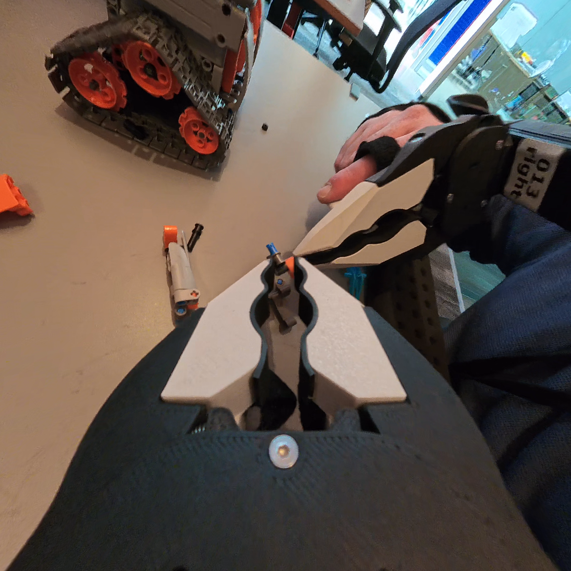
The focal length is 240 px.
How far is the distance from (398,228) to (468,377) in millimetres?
186

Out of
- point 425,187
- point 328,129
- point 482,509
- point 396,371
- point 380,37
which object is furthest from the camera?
point 380,37

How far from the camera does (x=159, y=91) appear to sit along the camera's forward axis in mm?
184

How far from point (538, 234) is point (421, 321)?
0.185 metres

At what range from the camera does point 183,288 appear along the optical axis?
155mm

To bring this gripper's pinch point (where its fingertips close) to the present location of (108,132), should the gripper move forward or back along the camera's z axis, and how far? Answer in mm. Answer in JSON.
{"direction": "forward", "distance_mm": 49}

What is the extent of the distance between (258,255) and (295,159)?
6.31 inches

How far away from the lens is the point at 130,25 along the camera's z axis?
0.488ft

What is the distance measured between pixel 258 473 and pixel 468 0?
208.65 inches

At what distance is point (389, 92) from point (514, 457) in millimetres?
3883

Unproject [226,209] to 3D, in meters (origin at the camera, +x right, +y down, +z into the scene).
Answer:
(-0.055, -0.071, 0.224)

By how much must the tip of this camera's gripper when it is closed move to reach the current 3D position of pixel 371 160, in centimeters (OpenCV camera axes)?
(5.9, -7.0, 1.2)

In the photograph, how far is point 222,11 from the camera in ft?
0.513

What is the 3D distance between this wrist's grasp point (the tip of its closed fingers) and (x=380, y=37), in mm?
2084

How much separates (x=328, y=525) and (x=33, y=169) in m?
0.249

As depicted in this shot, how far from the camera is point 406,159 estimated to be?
0.463 feet

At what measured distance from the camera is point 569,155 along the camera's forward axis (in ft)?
0.419

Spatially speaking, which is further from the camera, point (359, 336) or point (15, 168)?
point (15, 168)

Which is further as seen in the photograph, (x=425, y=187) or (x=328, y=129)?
(x=328, y=129)

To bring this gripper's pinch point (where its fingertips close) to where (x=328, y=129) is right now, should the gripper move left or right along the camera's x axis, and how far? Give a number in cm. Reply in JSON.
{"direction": "right", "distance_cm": 6.7}

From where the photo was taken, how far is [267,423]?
0.532 feet

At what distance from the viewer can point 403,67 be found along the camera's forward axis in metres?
3.499

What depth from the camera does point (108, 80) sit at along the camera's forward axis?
0.179m

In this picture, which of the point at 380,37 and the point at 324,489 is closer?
the point at 324,489

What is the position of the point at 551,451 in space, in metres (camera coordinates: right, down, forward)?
(0.202, 0.126, 0.182)

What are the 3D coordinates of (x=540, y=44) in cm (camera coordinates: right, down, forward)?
(331.6, -314.2, 311.9)

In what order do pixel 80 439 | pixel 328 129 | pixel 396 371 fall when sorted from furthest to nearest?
1. pixel 328 129
2. pixel 80 439
3. pixel 396 371
